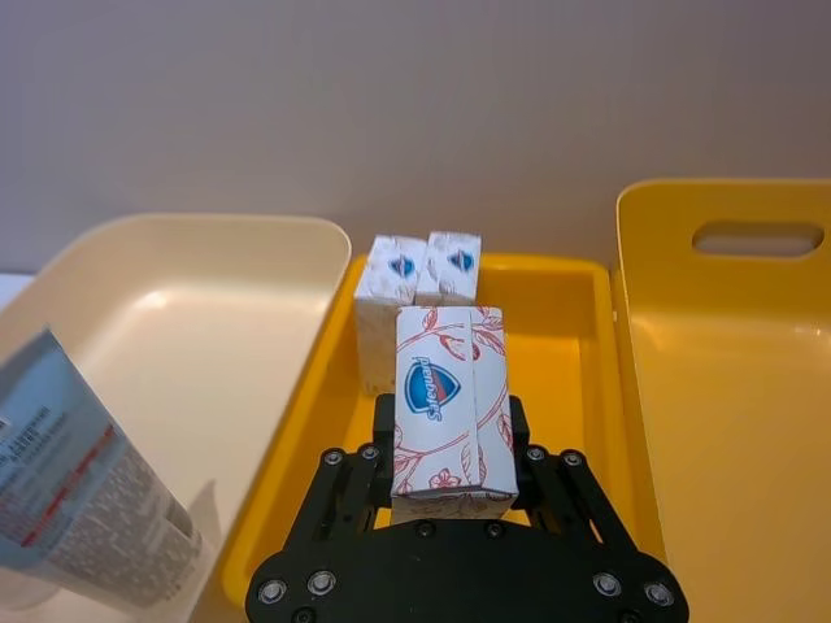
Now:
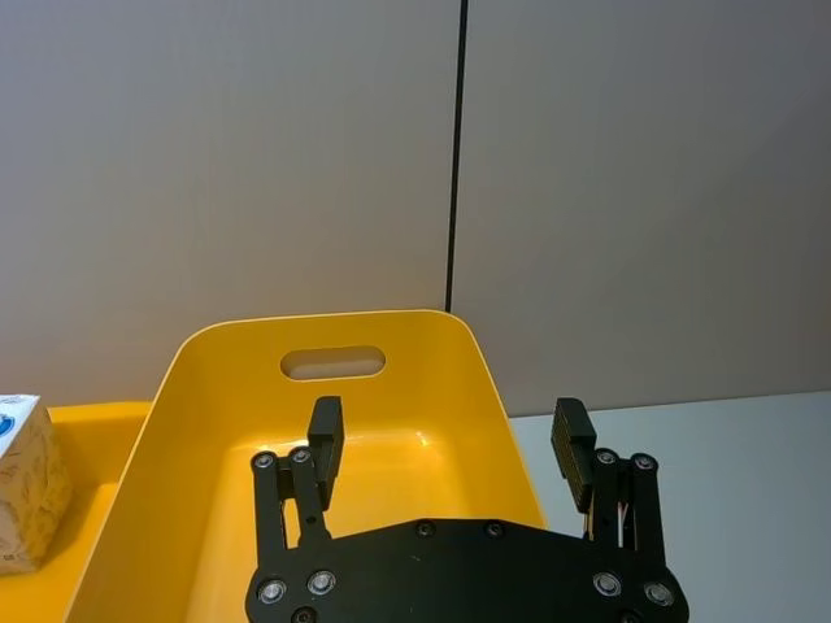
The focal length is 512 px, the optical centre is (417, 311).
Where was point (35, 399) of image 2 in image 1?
[479, 242]
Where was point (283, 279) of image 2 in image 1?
[745, 132]
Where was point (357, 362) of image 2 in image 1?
[784, 241]
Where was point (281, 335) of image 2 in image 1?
[712, 200]
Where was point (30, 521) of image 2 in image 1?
hidden
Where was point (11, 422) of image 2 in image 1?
[470, 259]
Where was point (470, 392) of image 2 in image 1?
out of view
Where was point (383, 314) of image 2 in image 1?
out of view
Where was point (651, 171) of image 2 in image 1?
out of view
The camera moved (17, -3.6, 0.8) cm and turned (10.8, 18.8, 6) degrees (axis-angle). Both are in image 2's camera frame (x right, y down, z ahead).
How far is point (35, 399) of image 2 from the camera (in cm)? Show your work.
In image 1: (479, 242)
Lens distortion: small
With the camera's turn undone = (479, 242) rotated by (-10.8, -18.8, -6) degrees = (307, 342)
Disparity in x = 307 - 35 = 272 px
Pixels from centre = 307 - 417 = -110 px
Depth = (focal length * move right - pixels from centre * move ahead) / disparity = (512 * 17 - (-110) * 0.8) / 272 = (8704 - (-88)) / 272 = 8792 / 272 = 32.3 cm
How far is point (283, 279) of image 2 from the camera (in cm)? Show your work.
In image 1: (745, 132)
Lens distortion: small
With the camera's turn undone = (745, 132) rotated by (-10.8, -18.8, -6) degrees = (522, 231)
Disparity in x = 522 - 283 = 239 px
Pixels from centre = 522 - 417 = 105 px
Depth = (focal length * move right - pixels from centre * move ahead) / disparity = (512 * 17 - 105 * 0.8) / 239 = (8704 - 84) / 239 = 8620 / 239 = 36.1 cm
